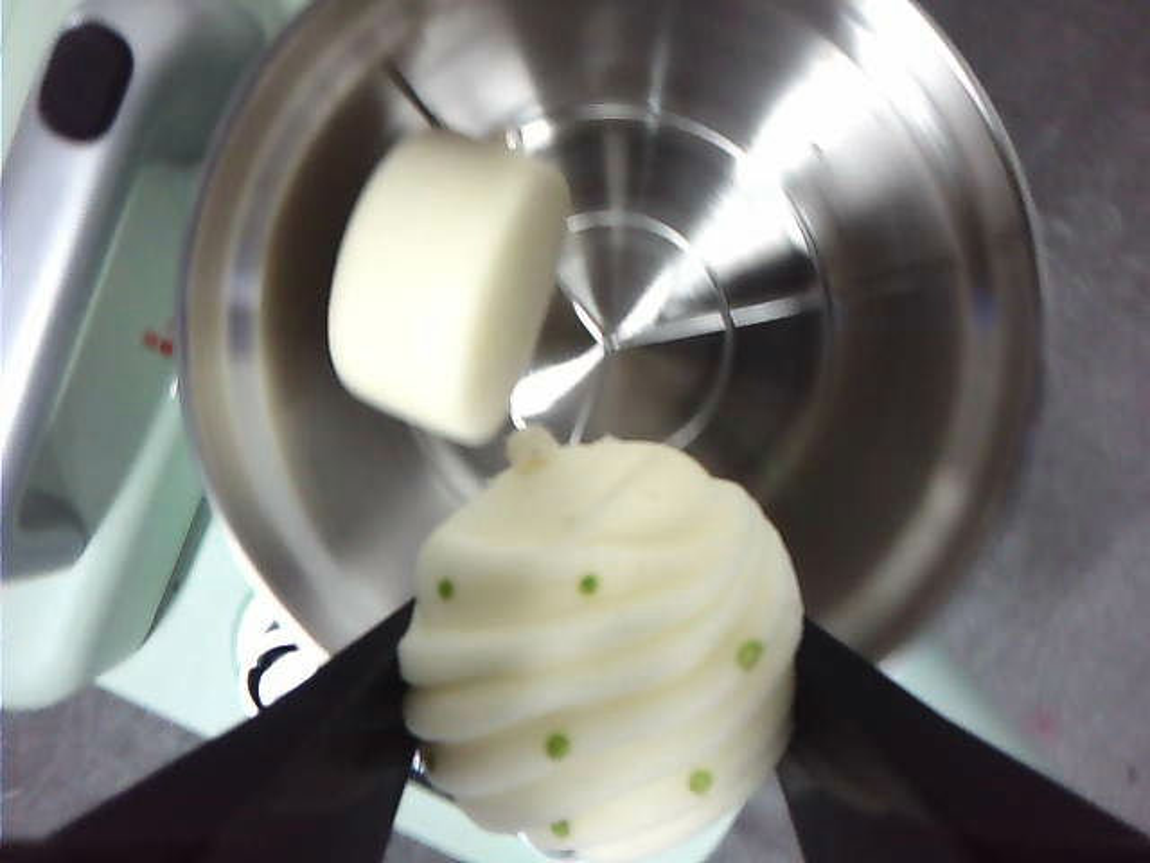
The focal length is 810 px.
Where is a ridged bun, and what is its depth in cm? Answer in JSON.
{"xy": [601, 642], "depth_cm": 9.1}
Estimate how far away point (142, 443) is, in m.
0.206
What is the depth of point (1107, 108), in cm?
26.5
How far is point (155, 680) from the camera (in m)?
0.249
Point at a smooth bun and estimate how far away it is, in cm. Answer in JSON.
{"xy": [444, 288], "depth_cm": 15.4}
